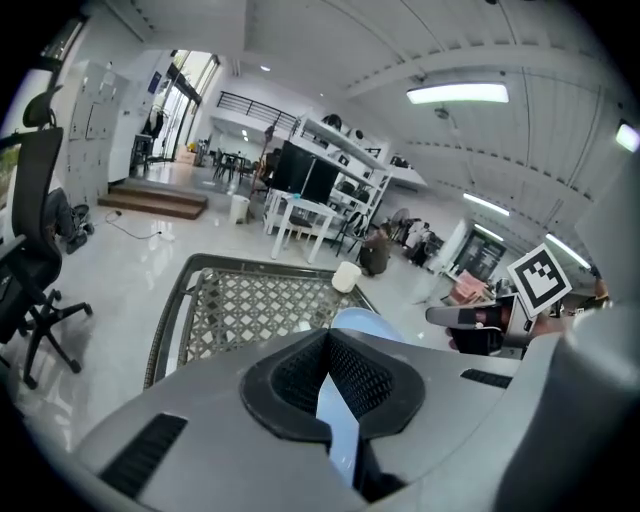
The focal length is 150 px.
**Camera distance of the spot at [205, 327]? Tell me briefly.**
Around 0.8 feet.

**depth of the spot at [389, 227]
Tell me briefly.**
It's about 7.4 feet away.

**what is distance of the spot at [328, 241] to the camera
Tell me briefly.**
Estimated at 10.3 feet.

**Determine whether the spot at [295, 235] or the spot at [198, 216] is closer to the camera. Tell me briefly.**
The spot at [198, 216] is the nearer one.

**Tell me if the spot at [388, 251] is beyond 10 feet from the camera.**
no

